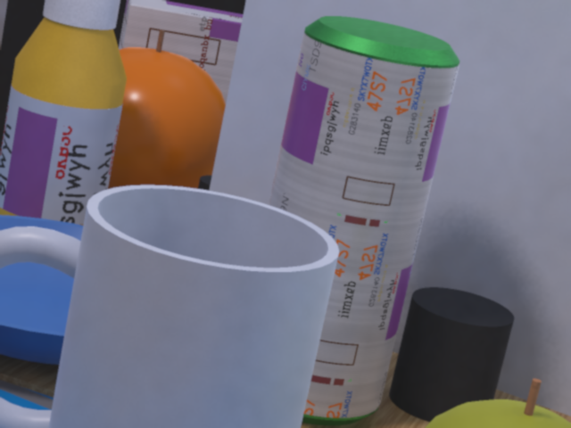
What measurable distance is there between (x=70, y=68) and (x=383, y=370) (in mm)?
186

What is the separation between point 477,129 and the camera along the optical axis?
606 millimetres

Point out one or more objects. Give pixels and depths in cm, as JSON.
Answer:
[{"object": "bottle", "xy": [62, 112], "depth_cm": 64.5}]

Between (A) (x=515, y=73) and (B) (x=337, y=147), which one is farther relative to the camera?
(A) (x=515, y=73)

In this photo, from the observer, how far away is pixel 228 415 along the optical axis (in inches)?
16.59

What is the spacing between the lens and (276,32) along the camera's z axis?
637 mm

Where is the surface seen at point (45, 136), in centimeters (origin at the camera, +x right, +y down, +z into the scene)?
(-9.7, -3.1, 64.8)

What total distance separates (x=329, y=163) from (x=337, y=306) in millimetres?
49

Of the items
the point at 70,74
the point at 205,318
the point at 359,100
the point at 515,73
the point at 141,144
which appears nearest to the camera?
the point at 205,318

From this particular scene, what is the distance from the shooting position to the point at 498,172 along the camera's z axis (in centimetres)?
60.5

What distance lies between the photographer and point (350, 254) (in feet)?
1.737

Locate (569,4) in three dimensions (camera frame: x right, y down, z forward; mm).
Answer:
(103, -76, 582)

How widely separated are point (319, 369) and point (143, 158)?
8.22 inches

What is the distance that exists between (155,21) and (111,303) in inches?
16.03

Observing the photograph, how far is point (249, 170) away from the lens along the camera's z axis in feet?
2.141

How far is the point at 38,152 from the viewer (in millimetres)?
650

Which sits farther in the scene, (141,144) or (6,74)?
(6,74)

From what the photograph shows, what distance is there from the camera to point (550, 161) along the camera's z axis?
23.42 inches
